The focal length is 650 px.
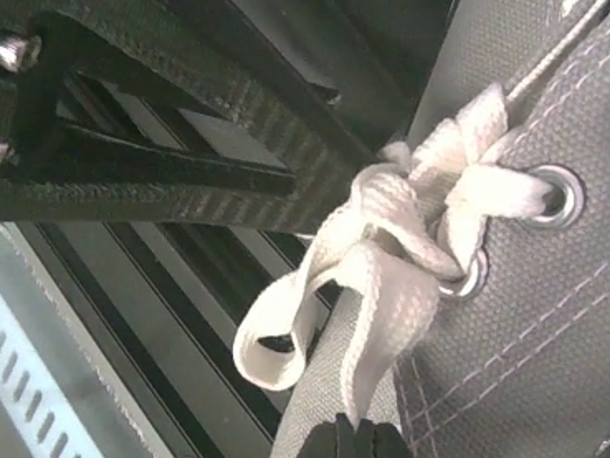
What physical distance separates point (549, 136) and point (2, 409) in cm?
27.9

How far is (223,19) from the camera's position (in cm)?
9.4

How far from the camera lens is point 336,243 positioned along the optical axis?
0.101 metres

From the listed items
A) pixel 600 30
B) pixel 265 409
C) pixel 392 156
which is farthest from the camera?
pixel 265 409

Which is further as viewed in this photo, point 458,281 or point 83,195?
point 83,195

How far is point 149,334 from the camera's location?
0.748 feet

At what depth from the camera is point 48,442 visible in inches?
10.56

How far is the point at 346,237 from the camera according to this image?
0.324 feet

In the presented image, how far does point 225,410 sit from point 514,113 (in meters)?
0.150

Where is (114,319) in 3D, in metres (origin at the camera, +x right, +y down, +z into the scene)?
(-0.069, 0.033, 0.239)

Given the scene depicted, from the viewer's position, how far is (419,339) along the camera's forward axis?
9.2cm

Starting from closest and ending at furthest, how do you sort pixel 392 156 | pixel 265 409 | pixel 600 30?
pixel 600 30 < pixel 392 156 < pixel 265 409

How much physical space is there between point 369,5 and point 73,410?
0.189 m

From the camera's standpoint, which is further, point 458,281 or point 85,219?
point 85,219

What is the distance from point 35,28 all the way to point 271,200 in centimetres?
4.6

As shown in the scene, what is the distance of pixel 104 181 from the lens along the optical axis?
0.114m

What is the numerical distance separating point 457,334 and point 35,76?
0.073 meters

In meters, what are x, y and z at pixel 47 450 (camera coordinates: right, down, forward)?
(-0.106, 0.091, 0.270)

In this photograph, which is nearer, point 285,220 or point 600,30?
point 600,30

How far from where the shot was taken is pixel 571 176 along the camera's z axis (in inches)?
3.27

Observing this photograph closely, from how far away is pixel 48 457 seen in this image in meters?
0.269

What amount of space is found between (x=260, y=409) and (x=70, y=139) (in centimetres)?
11.0

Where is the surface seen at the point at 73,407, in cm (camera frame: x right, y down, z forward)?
(-9.0, 7.0, 25.6)
